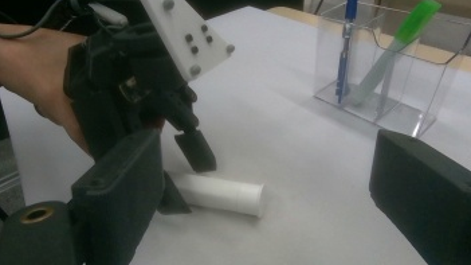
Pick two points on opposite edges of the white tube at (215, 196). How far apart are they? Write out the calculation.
Physical size ~ 2.5 cm
Opposite edges: (214, 208), (219, 177)
Apparent size = sqrt((219 - 214)**2 + (208 - 177)**2) = 31 px
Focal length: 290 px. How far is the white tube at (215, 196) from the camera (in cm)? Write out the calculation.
Distance = focal length * physical size / apparent size = 290 * 2.5 / 31 = 23.4 cm
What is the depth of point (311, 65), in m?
0.428
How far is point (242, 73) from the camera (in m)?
0.425
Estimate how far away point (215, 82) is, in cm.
41.0
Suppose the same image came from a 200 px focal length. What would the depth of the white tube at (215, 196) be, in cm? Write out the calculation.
Distance = focal length * physical size / apparent size = 200 * 2.5 / 31 = 16.1 cm
